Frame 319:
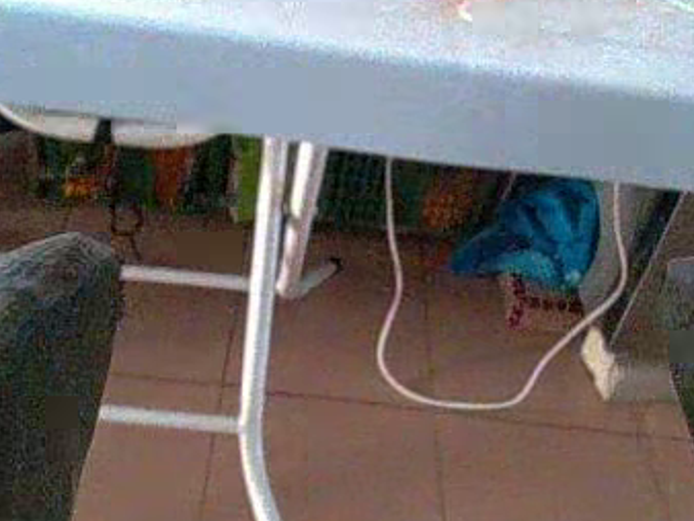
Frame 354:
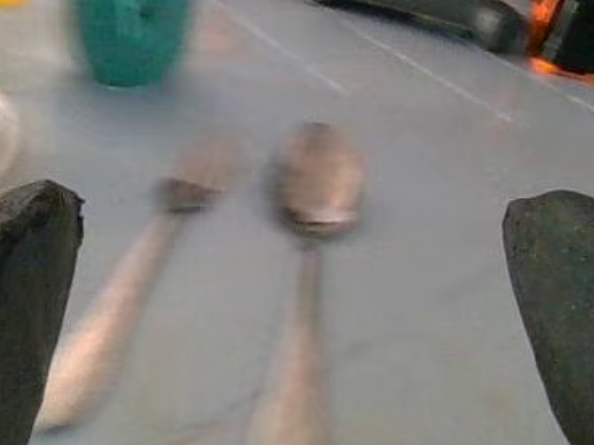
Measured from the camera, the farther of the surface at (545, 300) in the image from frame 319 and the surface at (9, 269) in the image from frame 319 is the surface at (545, 300) in the image from frame 319.
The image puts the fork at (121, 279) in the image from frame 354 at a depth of 9.2 inches.
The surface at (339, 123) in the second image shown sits 15.6 inches from the camera.
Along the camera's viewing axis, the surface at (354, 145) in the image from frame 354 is 14.7 inches out.
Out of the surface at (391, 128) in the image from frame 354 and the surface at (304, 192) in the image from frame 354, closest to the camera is the surface at (304, 192) in the image from frame 354.
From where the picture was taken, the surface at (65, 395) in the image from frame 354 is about 7.4 inches away.
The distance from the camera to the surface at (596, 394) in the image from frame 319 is 45.4 inches.
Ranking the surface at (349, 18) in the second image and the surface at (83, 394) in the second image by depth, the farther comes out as the surface at (349, 18) in the second image.
